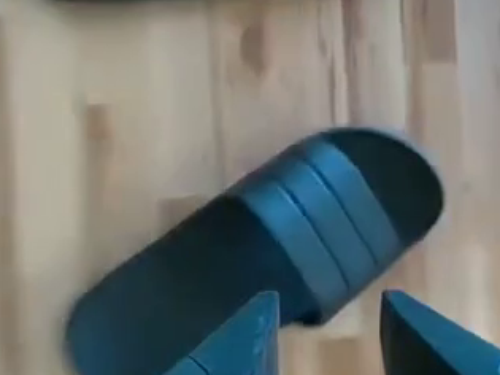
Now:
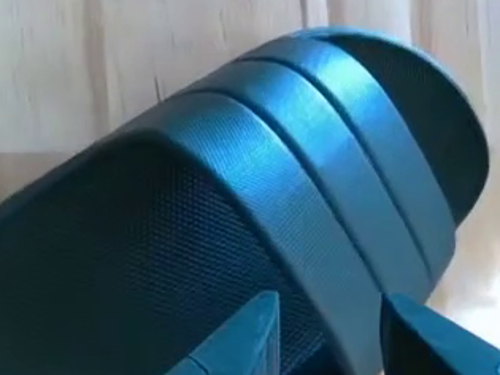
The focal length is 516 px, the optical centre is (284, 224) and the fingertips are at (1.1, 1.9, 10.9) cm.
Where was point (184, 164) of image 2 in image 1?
[248, 214]
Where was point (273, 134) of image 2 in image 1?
[289, 194]
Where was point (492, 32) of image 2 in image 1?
[472, 107]
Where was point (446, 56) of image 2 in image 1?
[431, 130]
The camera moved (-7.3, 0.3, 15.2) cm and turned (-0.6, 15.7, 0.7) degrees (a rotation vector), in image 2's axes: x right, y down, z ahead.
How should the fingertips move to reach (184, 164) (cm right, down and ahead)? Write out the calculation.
Match in image 1: (248, 214)
Lens distortion: small
Corrected for the turn = (248, 214) rotated by (0.6, -15.7, -0.7) degrees = (99, 209)
Parallax in x = 99 - 184 = -85 px
Pixels from centre = 99 - 284 = -185 px
Depth = (focal length * move right - pixels from centre * move ahead) / parallax = (516 * (-7.3) - (-185) * 15.2) / (-85) = (-3766.8 - (-2812)) / (-85) = -954.8 / (-85) = 11.2 cm
Right of the camera = (x - centre x) * depth / focal length = (184 - 284) * 11.2 / 516 = -2.2 cm
Down from the camera = (y - centre y) * depth / focal length = (164 - 224) * 11.2 / 516 = -1.3 cm
Offset = (right, down, depth) - fingertips = (-2.2, -1.3, 11.2) - (1.1, 1.9, 10.9) = (-3.3, -3.2, 0.3) cm
Between the fingers? no
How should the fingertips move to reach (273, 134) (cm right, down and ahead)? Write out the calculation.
Match in image 1: (289, 194)
Lens distortion: small
Corrected for the turn = (289, 194) rotated by (0.6, -15.7, -0.7) degrees = (144, 188)
Parallax in x = 144 - 273 = -129 px
Pixels from centre = 144 - 284 = -140 px
Depth = (focal length * move right - pixels from centre * move ahead) / parallax = (516 * (-7.3) - (-140) * 15.2) / (-129) = (-3766.8 - (-2128)) / (-129) = -1638.8 / (-129) = 12.7 cm
Right of the camera = (x - centre x) * depth / focal length = (273 - 284) * 12.7 / 516 = -0.3 cm
Down from the camera = (y - centre y) * depth / focal length = (134 - 224) * 12.7 / 516 = -2.2 cm
Offset = (right, down, depth) - fingertips = (-0.3, -2.2, 12.7) - (1.1, 1.9, 10.9) = (-1.4, -4.1, 1.8) cm
Between the fingers? no
